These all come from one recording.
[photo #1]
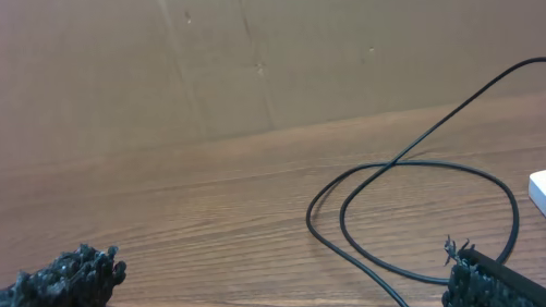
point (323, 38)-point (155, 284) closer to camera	point (155, 284)
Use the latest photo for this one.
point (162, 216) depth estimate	495 mm
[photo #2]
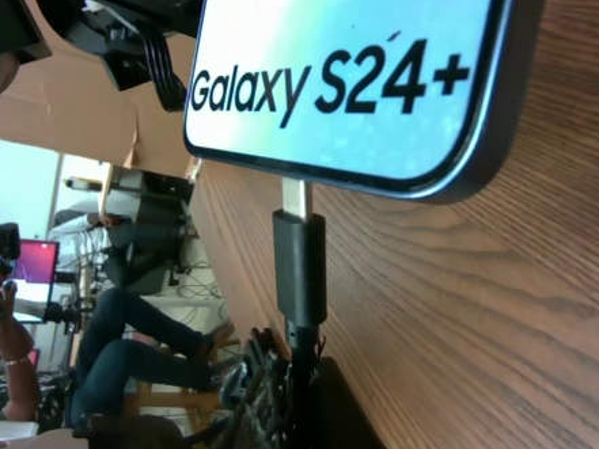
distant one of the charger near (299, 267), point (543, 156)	point (543, 156)
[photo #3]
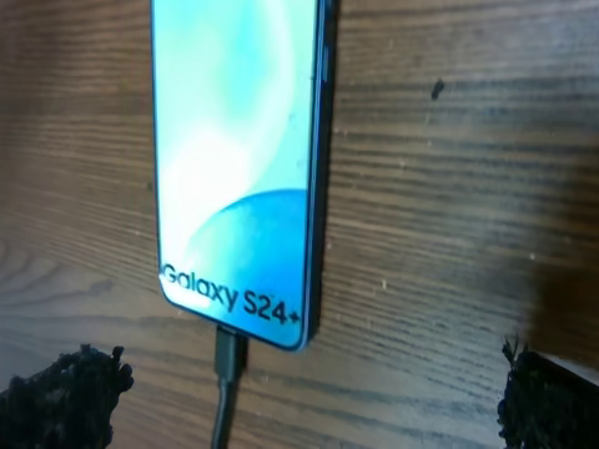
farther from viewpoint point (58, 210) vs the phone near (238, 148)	point (58, 210)
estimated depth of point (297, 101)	124 mm
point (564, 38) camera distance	91 mm
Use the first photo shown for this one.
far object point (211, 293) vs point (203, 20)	point (203, 20)
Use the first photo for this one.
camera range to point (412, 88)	574 mm
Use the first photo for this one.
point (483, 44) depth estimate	520 mm
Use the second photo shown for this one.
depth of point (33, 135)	640 mm
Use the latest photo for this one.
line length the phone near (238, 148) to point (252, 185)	14 mm
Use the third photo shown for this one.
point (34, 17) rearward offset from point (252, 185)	70 mm
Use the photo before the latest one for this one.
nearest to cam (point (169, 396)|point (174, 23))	point (174, 23)
